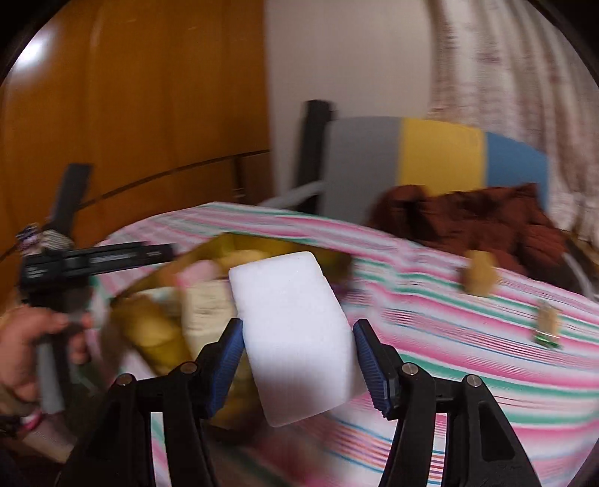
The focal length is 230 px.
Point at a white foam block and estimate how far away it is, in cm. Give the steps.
Position in the image: (300, 347)
Endpoints: (246, 349), (348, 323)
Apparent size = sqrt((348 - 246)^2 + (349 - 323)^2) = 105 px
True size: about 5.4 cm
Depth = focal length * true size / apparent size = 230 * 5.4 / 105 = 11.8 cm
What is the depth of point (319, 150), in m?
1.138
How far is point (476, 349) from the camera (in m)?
0.209
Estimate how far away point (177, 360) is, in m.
0.231
